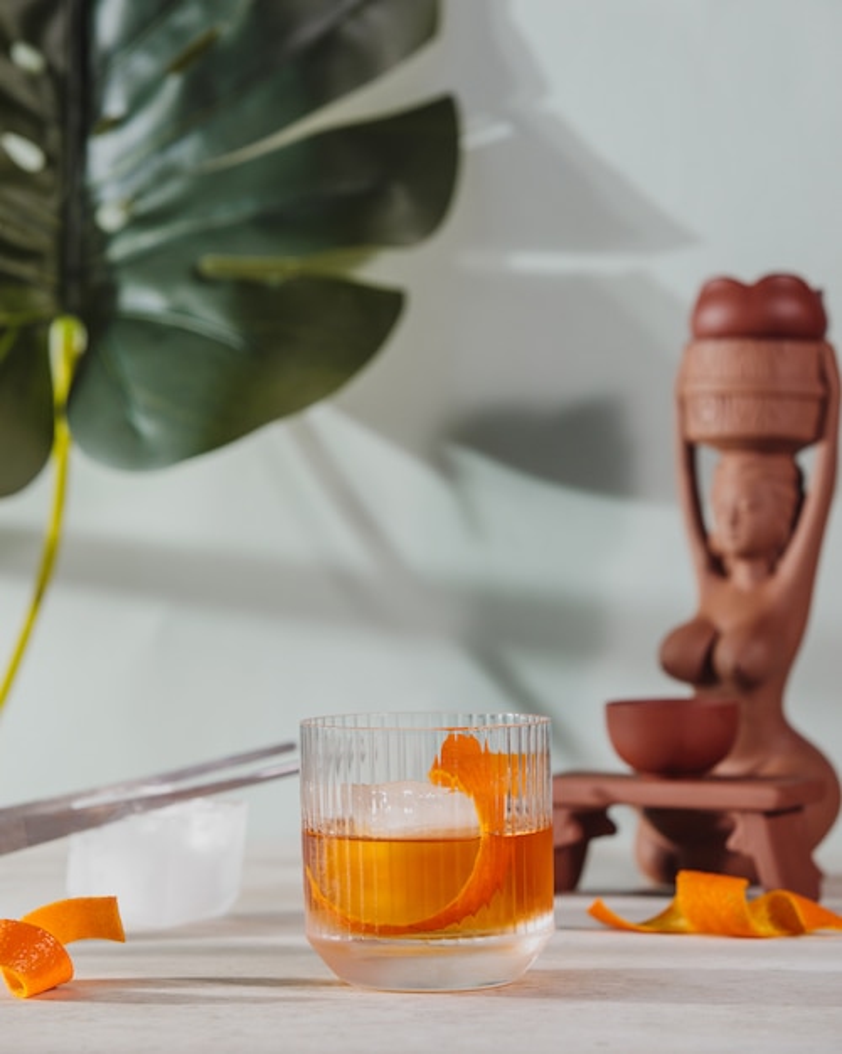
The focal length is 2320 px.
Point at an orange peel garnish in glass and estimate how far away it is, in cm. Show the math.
Position in the image: (490, 851)
Edge pixels: (391, 935), (509, 755)
Span in pixels = √((509 - 391)² + (935 - 755)²) = 215 px
Physical span ≈ 6.7 cm
Depth = focal length × physical span / span in pixels = 2320 × 6.7 / 215 = 72.3 cm
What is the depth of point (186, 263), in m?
1.116
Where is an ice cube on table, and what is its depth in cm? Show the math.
Position in the image: (164, 862)
Edge pixels: (66, 879), (245, 847)
Span in pixels = √((245 - 66)² + (879 - 847)²) = 182 px
Physical span ≈ 6.8 cm
Depth = focal length × physical span / span in pixels = 2320 × 6.8 / 182 = 86.7 cm
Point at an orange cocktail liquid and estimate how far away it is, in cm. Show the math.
Position in the image: (426, 884)
Edge pixels: (307, 888), (551, 881)
Span in pixels = √((551 - 307)² + (888 - 881)²) = 244 px
Physical span ≈ 7.4 cm
Depth = focal length × physical span / span in pixels = 2320 × 7.4 / 244 = 70.4 cm
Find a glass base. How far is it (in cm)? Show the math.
Position in the image: (433, 960)
Edge pixels: (327, 963), (539, 953)
Span in pixels = √((539 - 327)² + (963 - 953)²) = 212 px
Physical span ≈ 6.5 cm
Depth = focal length × physical span / span in pixels = 2320 × 6.5 / 212 = 71.1 cm
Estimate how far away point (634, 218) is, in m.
1.141
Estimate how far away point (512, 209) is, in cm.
115.3
